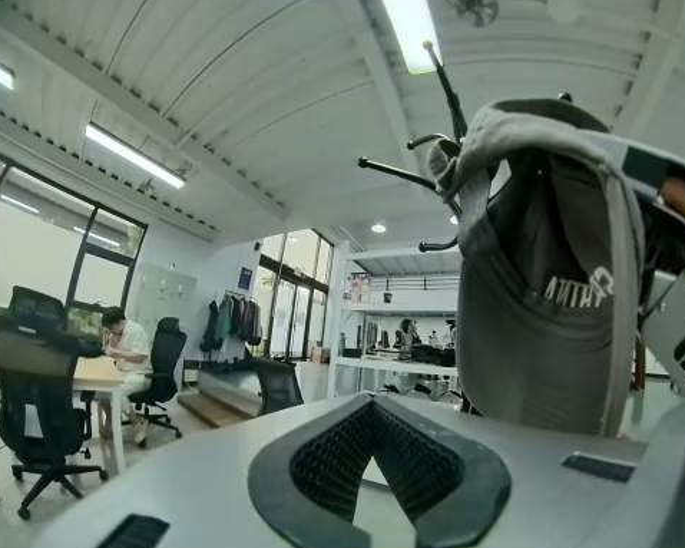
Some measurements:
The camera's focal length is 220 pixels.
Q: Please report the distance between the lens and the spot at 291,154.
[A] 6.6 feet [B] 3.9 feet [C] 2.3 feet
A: A
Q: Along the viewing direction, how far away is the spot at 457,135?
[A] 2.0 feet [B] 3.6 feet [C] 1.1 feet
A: C
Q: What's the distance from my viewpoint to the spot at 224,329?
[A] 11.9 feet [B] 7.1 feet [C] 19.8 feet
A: A
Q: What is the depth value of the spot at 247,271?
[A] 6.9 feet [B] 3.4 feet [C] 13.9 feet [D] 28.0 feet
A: C
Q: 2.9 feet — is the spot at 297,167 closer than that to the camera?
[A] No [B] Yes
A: A
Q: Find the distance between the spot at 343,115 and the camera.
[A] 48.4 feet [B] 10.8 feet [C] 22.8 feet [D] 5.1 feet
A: D
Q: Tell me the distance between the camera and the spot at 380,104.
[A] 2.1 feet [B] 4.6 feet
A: B
